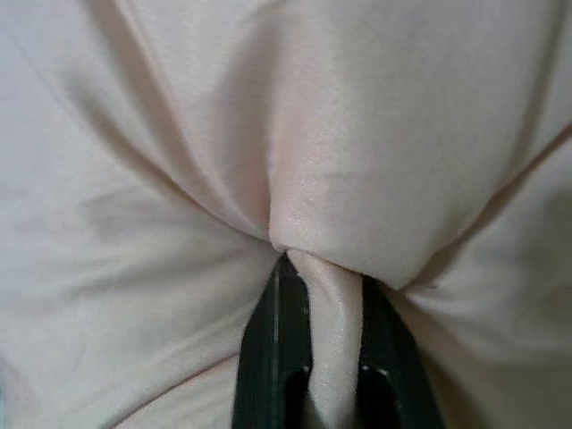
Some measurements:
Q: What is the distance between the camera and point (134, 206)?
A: ~8.9 cm
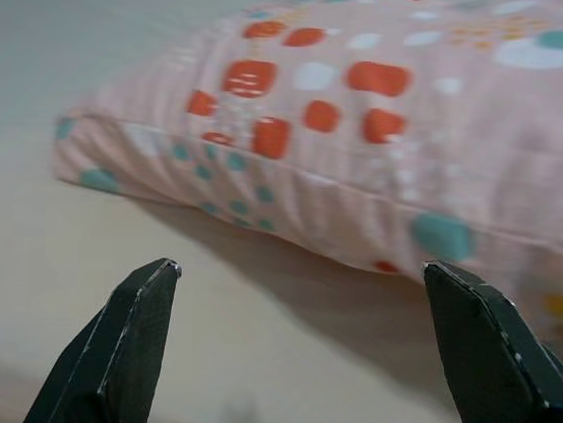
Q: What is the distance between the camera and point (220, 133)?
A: ~28.4 cm
